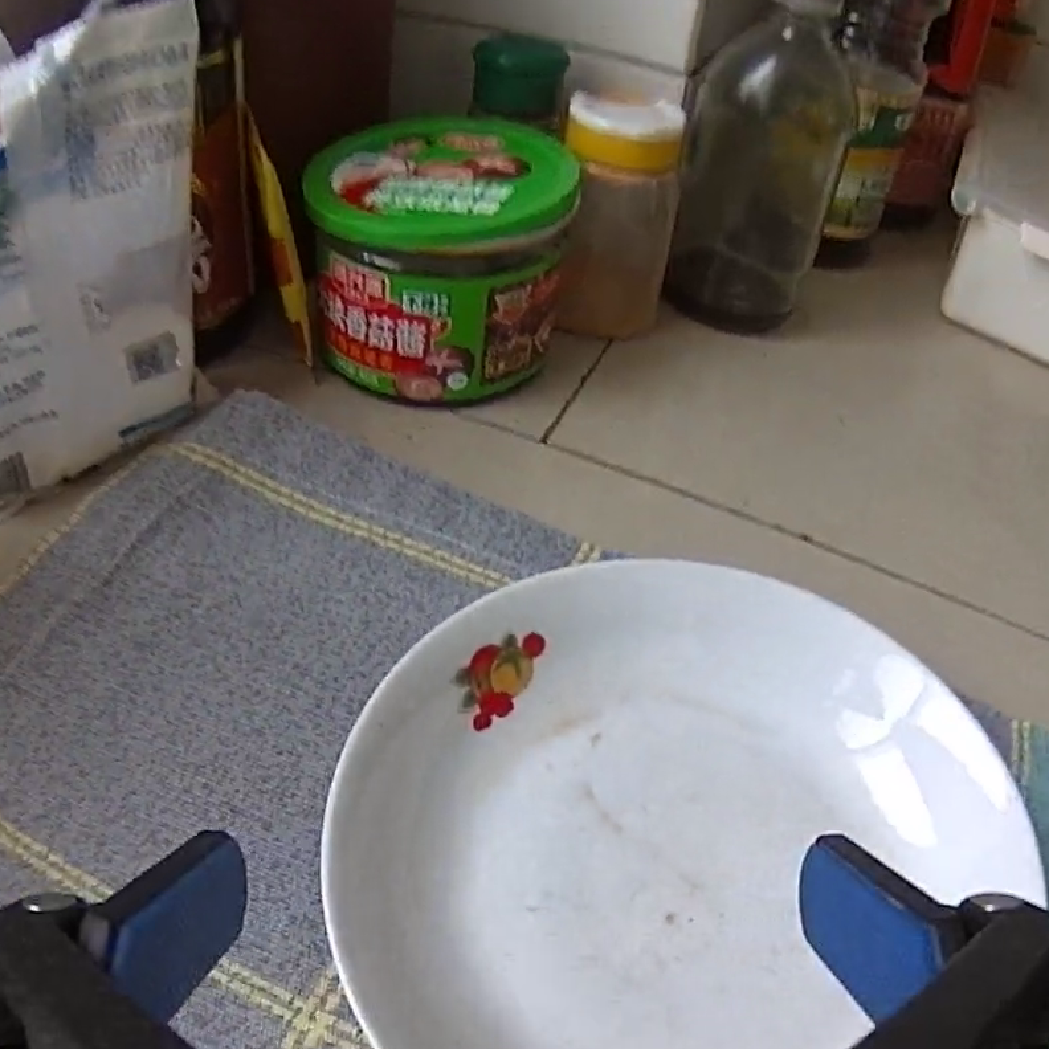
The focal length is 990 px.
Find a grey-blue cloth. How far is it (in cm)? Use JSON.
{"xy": [172, 676], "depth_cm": 27.2}
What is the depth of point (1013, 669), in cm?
31.0
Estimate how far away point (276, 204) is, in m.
0.30
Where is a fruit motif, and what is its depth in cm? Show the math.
Position in the image: (503, 670)
Edge pixels: (468, 711), (534, 634)
Size in the image = √((534 - 468)² + (711 - 634)²) = 101 px
Physical size ≈ 2.8 cm
Depth = focal length × physical size / size in the image = 990 × 2.8 / 101 = 27.4 cm
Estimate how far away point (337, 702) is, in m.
0.27
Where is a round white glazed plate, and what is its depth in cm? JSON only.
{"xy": [562, 897], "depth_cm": 23.9}
